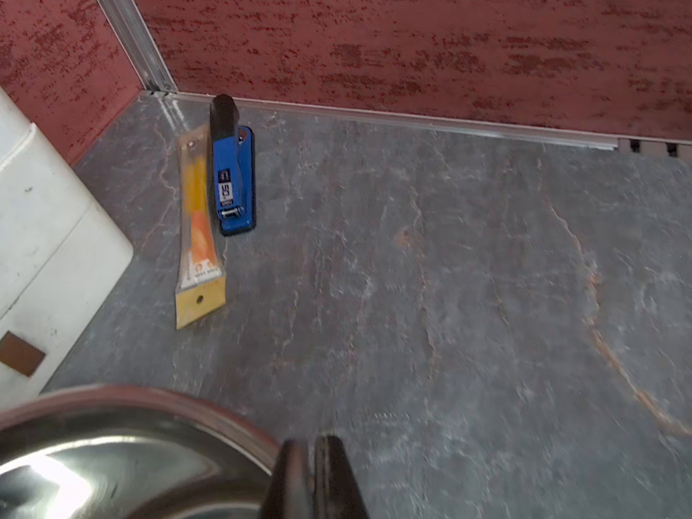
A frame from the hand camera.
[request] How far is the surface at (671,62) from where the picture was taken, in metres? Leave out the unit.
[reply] 0.412
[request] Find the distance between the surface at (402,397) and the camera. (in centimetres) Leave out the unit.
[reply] 32.1
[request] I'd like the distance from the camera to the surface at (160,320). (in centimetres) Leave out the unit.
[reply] 37.9
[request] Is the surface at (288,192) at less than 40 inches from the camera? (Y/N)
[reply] Y
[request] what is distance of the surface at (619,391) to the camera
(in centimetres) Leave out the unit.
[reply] 30.6
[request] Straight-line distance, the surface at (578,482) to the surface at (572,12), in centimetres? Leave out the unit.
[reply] 37.3
